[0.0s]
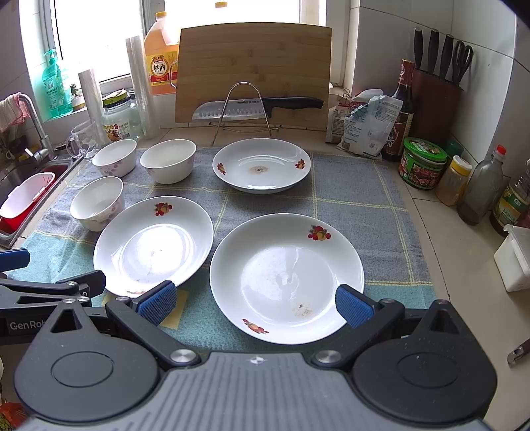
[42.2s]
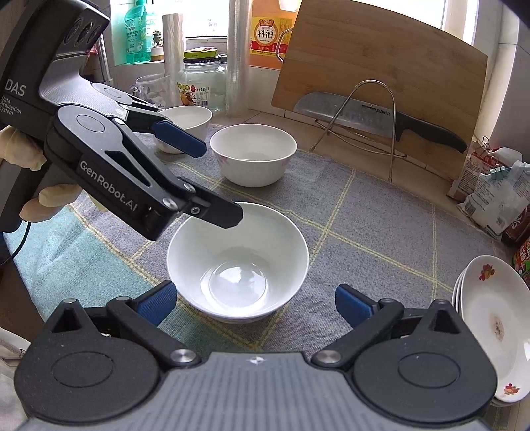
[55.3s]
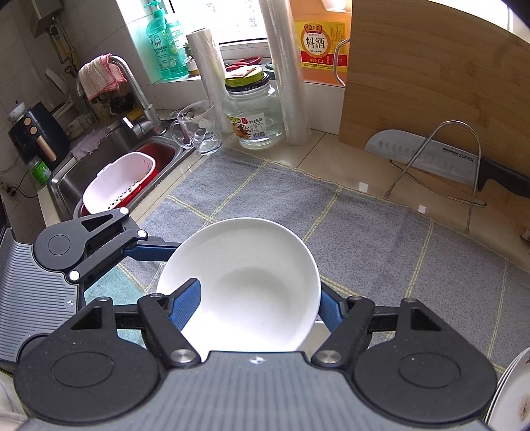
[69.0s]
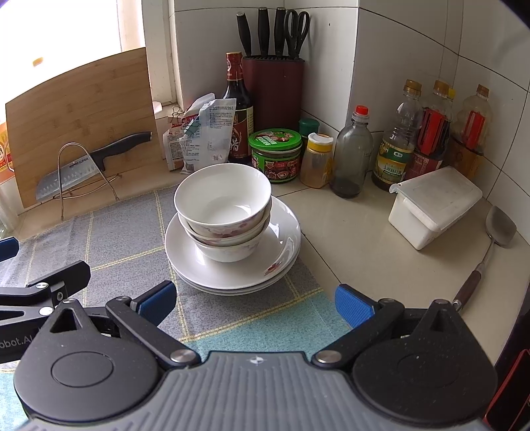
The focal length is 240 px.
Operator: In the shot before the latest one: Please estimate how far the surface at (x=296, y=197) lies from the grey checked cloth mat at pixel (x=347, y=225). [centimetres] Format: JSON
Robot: {"answer_cm": 8.7}
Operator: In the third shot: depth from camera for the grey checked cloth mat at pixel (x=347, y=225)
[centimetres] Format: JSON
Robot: {"answer_cm": 32.0}
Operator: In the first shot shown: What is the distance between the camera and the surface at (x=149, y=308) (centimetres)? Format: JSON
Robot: {"answer_cm": 10.2}
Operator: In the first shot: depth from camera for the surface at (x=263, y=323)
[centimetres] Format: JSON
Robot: {"answer_cm": 25.4}
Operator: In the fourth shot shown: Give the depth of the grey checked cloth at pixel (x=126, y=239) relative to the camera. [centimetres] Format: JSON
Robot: {"answer_cm": 37.3}
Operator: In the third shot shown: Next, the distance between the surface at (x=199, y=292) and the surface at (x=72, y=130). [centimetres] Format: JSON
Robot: {"answer_cm": 125.4}
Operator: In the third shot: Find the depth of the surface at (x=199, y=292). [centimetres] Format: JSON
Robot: {"answer_cm": 12.9}
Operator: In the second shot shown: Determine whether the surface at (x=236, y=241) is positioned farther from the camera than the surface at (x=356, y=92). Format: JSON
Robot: {"answer": false}
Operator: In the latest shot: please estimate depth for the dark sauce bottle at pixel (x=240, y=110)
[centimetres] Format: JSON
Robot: {"answer_cm": 44.0}
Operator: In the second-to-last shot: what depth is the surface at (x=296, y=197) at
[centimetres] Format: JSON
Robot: {"answer_cm": 35.9}
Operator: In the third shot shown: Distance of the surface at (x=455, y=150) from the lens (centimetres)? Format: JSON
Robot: {"answer_cm": 22.4}
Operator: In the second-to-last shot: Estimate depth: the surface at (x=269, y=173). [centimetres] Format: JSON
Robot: {"answer_cm": 41.0}
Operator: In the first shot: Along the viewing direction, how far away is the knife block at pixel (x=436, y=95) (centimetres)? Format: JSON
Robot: {"answer_cm": 36.9}
